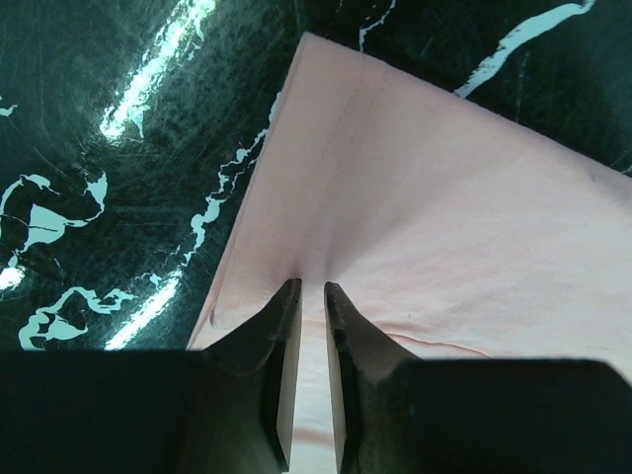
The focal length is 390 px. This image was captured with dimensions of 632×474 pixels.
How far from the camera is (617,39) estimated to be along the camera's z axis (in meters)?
0.120

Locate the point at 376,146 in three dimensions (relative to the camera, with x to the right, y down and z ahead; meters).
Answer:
(0.020, -0.032, 0.133)

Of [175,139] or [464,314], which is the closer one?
[175,139]

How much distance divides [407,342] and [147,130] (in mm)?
147

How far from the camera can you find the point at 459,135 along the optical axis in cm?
13.1

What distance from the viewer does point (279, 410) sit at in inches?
3.13

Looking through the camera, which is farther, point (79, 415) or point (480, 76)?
point (480, 76)

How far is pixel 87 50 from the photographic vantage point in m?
0.114

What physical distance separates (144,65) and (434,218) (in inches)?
4.43

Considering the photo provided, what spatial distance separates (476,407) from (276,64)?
0.373 feet

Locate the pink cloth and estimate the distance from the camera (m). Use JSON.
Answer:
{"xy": [444, 197], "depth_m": 0.144}

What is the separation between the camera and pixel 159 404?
3.2 cm

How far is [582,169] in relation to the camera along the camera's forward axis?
0.141 m

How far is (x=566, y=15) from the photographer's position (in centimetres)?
11.5

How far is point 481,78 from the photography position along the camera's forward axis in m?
0.124

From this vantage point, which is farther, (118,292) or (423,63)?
(118,292)

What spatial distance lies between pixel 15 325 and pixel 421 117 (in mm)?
202

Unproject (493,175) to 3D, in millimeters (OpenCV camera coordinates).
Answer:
(64, -24, 140)
